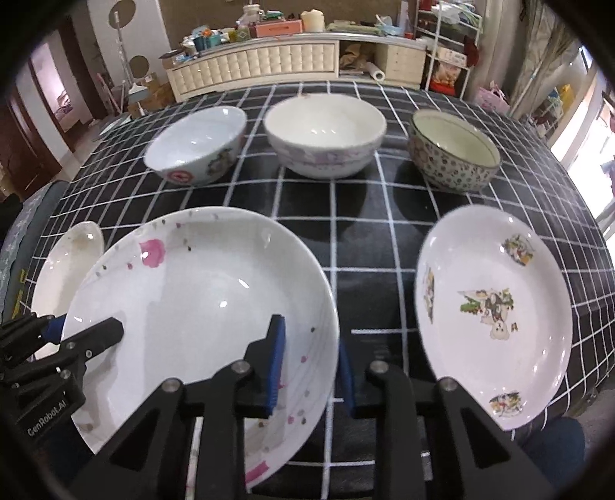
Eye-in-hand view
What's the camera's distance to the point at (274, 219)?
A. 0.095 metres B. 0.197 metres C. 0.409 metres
B

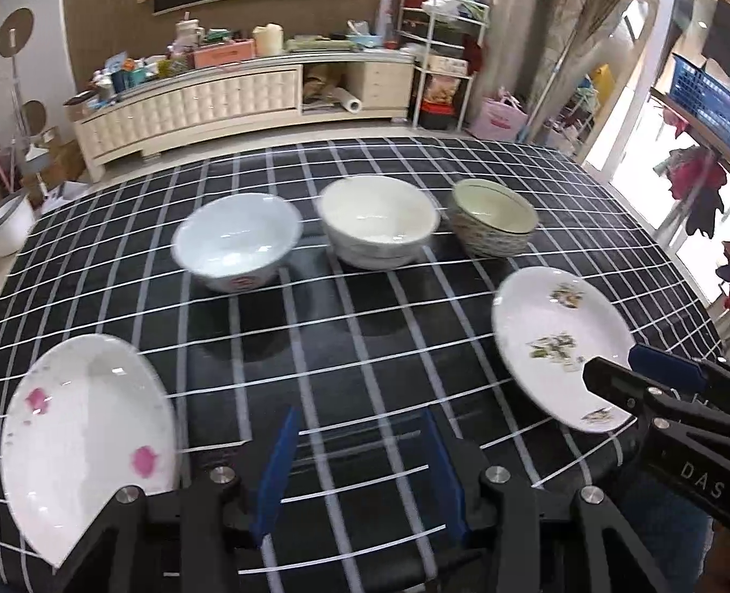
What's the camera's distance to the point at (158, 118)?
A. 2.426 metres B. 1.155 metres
B

